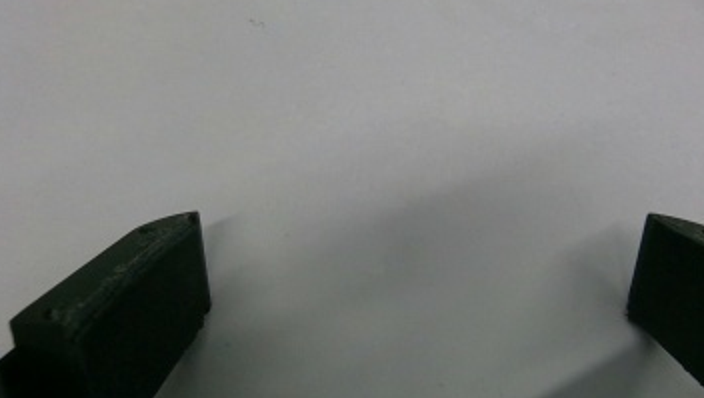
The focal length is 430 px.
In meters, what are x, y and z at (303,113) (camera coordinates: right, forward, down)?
(-0.014, 0.125, -0.025)

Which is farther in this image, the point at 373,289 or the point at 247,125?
the point at 247,125

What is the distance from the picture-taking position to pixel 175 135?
12.5 centimetres

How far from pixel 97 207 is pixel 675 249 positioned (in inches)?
5.18

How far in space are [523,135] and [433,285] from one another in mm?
49

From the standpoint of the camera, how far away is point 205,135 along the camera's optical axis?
4.90 inches

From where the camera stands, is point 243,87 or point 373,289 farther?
point 243,87

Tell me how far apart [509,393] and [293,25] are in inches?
4.75

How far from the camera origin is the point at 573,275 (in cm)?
10.0

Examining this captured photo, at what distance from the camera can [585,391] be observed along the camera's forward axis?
0.090m

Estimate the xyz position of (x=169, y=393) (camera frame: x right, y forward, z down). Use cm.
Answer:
(-3.7, 8.9, 3.9)

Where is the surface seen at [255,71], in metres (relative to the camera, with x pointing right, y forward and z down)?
(-0.029, 0.132, -0.039)

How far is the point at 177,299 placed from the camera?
7.8cm

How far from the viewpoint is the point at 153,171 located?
0.398 feet

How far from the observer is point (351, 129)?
12.1 cm

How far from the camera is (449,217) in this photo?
0.108 m

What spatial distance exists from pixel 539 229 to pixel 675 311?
0.125 feet

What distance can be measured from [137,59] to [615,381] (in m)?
0.157

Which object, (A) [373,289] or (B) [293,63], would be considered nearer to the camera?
(A) [373,289]

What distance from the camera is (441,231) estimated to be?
0.349 feet
